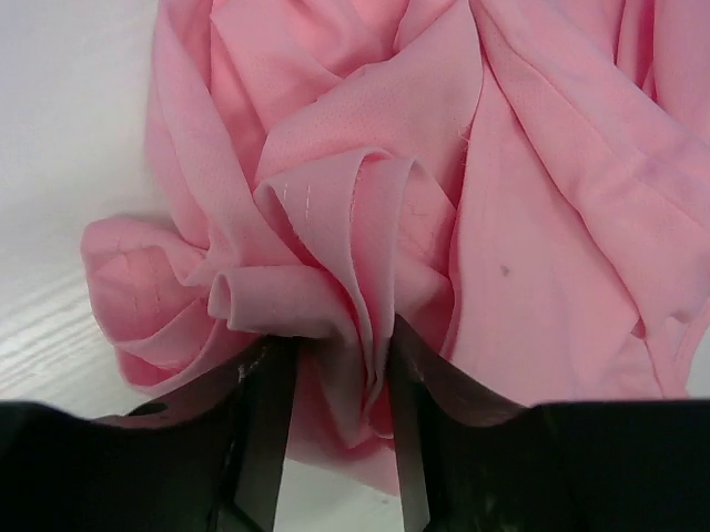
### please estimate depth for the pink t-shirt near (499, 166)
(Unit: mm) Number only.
154

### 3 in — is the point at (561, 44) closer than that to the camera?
nope

